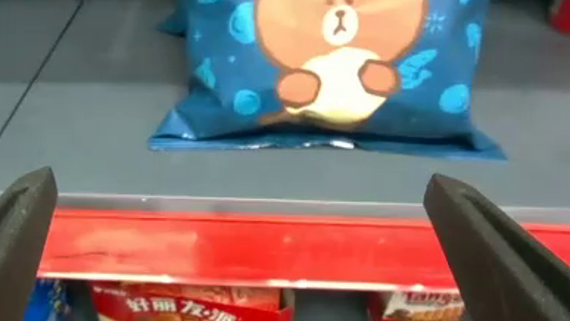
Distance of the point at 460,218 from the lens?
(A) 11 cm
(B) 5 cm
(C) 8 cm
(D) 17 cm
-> A
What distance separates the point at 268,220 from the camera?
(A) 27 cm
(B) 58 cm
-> A
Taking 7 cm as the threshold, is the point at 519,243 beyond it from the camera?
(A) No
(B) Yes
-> B
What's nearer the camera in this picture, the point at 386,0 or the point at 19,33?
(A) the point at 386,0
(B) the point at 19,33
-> A
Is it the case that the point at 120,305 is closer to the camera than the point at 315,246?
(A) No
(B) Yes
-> A
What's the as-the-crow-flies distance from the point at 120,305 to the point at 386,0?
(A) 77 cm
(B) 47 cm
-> B
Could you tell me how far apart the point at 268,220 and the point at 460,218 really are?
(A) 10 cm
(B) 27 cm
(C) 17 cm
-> C
